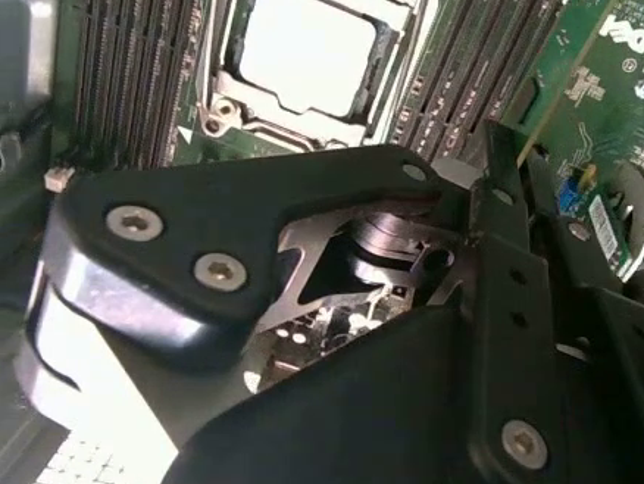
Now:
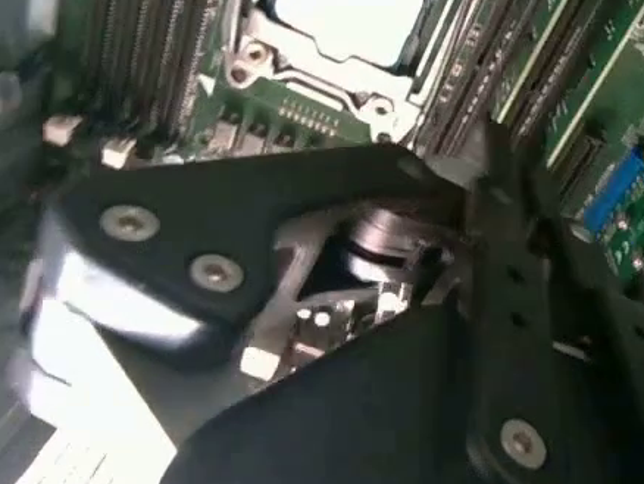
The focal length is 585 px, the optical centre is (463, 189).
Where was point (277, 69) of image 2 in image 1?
[245, 121]
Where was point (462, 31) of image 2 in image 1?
[406, 83]
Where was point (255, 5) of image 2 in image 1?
[222, 67]
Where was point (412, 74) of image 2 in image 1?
[364, 121]
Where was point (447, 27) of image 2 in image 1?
[392, 80]
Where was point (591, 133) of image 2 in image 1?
hidden
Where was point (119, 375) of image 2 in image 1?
on the gripper
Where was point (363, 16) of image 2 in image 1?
[317, 74]
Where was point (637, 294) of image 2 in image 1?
on the gripper
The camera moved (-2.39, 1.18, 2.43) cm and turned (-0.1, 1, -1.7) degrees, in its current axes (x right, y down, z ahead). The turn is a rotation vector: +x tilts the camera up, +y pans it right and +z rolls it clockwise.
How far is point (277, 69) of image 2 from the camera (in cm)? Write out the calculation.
In image 1: (245, 121)
Lens distortion: small
With the camera's turn undone = (245, 121) rotated by (0.1, -1, 1.7) degrees = (235, 113)
Disparity in y = 113 − 69 = 44 px
Pixels from centre = 113 − 189 = -76 px
Depth = (focal length × move down − pixels from centre × move ahead) ÷ disparity = (585 × 1.18 − (-76) × 2.43) ÷ 44 = (690.3 − (-184.68)) ÷ 44 = 874.98 ÷ 44 = 19.9 cm
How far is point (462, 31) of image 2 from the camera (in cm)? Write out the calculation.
In image 1: (406, 83)
Lens distortion: small
With the camera's turn undone = (406, 83) rotated by (0.1, -1, 1.7) degrees = (399, 80)
Disparity in x = 399 − 462 = -63 px
Pixels from centre = 399 − 463 = -64 px
Depth = (focal length × move right − pixels from centre × move ahead) ÷ disparity = (585 × (-2.39) − (-64) × 2.43) ÷ (-63) = (-1398.15 − (-155.52)) ÷ (-63) = -1242.63 ÷ (-63) = 19.7 cm
